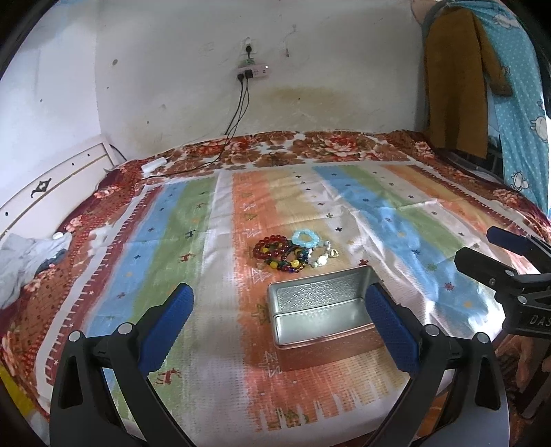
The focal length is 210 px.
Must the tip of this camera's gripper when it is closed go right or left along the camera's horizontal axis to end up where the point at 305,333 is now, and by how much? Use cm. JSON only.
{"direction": "right", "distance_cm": 3.5}

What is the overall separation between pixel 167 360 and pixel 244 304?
146mm

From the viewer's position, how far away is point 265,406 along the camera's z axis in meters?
0.17

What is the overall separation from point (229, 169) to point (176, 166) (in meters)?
0.30

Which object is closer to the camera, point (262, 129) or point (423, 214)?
point (423, 214)

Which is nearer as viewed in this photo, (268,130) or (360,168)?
(360,168)

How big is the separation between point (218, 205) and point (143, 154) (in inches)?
34.42

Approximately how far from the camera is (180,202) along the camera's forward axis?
62.1 centimetres

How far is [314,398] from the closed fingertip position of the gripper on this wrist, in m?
0.17

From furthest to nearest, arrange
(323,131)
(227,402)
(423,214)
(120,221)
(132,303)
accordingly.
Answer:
(323,131)
(120,221)
(423,214)
(132,303)
(227,402)

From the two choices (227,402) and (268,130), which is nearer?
(227,402)

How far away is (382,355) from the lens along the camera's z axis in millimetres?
208

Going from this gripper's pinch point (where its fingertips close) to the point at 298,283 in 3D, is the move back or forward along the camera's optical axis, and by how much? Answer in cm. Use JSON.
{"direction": "forward", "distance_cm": 12.9}

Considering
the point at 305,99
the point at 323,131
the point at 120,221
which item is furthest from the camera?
the point at 323,131

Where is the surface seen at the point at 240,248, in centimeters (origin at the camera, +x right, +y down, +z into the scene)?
(-8.0, 4.3, 42.8)

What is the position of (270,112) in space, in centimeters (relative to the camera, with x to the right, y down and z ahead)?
(-4.8, -62.8, 103.8)

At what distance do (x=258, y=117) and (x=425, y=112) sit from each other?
119.4cm

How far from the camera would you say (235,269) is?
14.68 inches

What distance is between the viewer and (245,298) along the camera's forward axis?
0.32m

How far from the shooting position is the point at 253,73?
34.40 inches

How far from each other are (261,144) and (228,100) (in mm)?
316

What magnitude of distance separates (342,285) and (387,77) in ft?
4.50

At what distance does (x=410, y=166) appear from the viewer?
34.95 inches

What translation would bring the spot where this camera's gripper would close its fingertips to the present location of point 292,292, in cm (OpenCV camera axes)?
(1.8, 5.1, 13.7)

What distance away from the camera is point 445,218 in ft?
1.55

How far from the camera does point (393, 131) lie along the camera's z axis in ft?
3.63

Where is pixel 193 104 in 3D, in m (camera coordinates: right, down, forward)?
(-0.468, -0.668, 0.945)
